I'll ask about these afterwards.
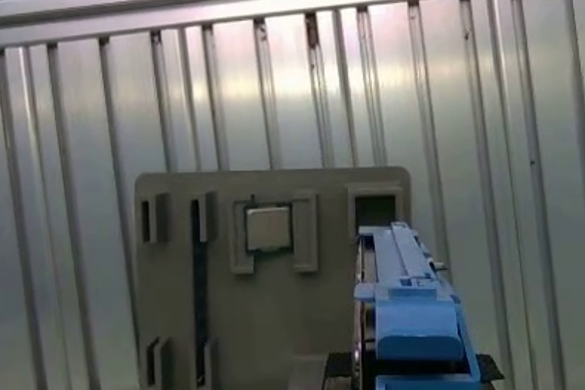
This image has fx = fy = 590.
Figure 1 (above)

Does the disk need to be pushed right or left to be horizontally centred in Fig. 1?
left
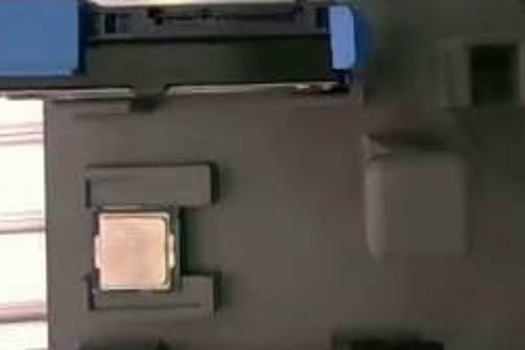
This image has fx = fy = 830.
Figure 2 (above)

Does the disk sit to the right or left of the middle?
left
